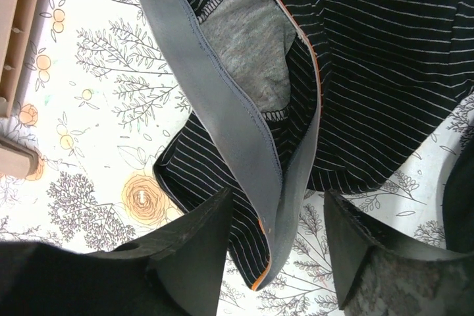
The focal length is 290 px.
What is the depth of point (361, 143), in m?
0.163
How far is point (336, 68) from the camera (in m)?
0.160
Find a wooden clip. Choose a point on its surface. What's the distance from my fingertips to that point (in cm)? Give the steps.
Where the fingertips would meet: at (277, 194), depth ≈ 14.9 cm
Wooden clip: at (17, 158), depth ≈ 22.0 cm
Forward = object depth - fingertip depth = 22.0 - 14.9 = 7.1 cm
Right of the fingertips ≈ -20.3 cm
Down from the fingertips ≈ -2.0 cm
Distance = sqrt(forward^2 + right^2 + down^2) = sqrt(7.1^2 + (-20.3)^2 + (-2.0)^2) = 21.6 cm
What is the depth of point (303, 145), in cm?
16.6
